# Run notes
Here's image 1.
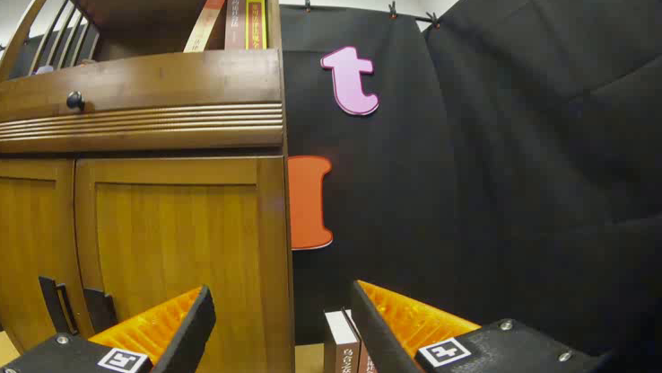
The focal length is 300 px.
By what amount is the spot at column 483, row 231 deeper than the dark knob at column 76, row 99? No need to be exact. Approximately 27 inches.
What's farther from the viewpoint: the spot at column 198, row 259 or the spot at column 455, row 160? The spot at column 455, row 160.
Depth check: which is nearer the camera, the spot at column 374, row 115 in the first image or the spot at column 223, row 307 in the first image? The spot at column 223, row 307 in the first image.
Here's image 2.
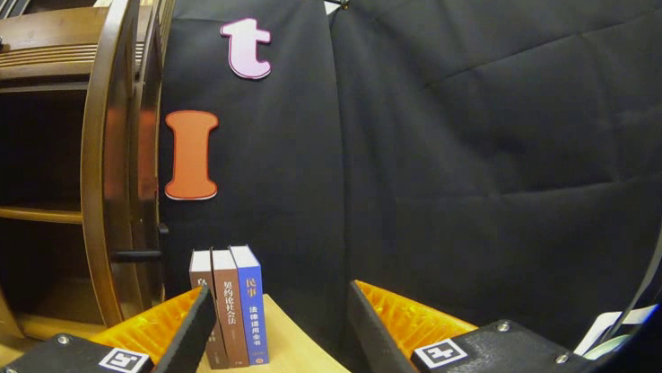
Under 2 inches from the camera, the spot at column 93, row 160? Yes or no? No.
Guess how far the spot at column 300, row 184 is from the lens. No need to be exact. Approximately 41 inches.
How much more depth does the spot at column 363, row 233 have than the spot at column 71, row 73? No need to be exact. Approximately 32 inches.
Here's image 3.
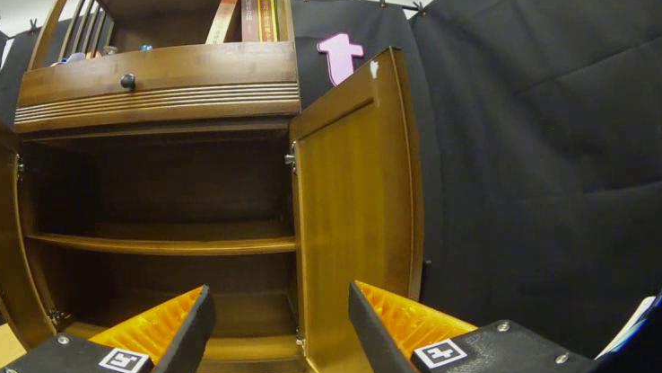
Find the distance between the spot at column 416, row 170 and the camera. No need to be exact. Approximately 8 inches.
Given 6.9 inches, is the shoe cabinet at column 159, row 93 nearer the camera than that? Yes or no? No.
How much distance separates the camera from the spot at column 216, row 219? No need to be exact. Approximately 32 inches.
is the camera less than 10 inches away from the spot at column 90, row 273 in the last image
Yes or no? No.
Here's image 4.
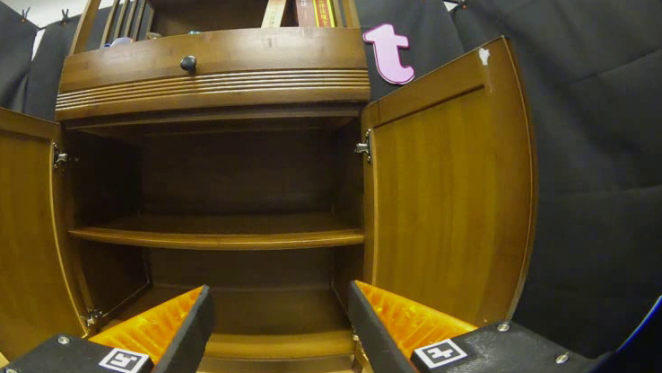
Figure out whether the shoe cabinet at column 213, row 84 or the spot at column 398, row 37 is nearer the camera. The shoe cabinet at column 213, row 84.
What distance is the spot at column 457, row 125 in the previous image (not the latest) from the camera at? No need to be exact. Approximately 43 inches.
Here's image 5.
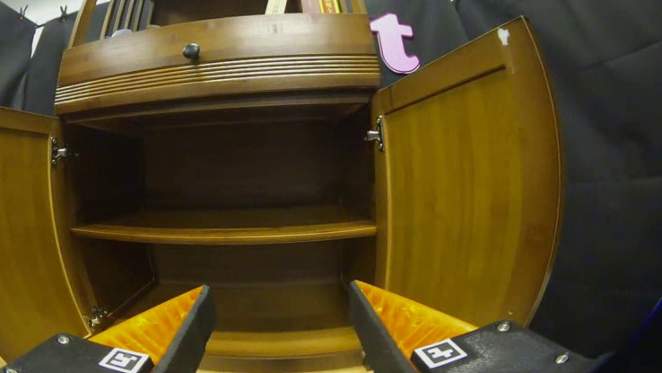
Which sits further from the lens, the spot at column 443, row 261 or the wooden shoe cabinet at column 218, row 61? The wooden shoe cabinet at column 218, row 61.
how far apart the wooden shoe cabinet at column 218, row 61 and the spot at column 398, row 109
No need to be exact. Approximately 11 inches.
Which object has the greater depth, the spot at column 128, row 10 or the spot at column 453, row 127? The spot at column 128, row 10.
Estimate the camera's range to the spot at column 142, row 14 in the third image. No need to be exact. Approximately 27 inches.
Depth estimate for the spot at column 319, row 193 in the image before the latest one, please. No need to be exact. Approximately 34 inches.
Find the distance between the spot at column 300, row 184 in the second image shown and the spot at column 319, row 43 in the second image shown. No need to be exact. Approximately 28 inches.
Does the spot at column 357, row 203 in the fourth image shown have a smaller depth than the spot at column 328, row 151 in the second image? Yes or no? Yes.
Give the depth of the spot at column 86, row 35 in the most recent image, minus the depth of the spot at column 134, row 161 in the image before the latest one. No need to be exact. -14 inches.
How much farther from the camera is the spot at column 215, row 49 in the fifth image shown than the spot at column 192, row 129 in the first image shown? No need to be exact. 2 inches.
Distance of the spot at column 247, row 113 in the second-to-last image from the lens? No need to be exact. Approximately 17 inches.
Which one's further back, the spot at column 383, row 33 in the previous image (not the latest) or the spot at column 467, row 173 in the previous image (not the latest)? The spot at column 383, row 33 in the previous image (not the latest).
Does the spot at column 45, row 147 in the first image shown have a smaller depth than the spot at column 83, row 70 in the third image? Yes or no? Yes.
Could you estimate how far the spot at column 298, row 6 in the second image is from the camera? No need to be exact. Approximately 43 inches.
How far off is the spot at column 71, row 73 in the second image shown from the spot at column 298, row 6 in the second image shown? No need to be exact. Approximately 46 inches.
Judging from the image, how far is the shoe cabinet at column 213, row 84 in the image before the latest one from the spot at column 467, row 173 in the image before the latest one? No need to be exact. Approximately 15 inches.
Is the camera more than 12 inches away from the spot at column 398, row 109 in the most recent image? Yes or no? Yes.
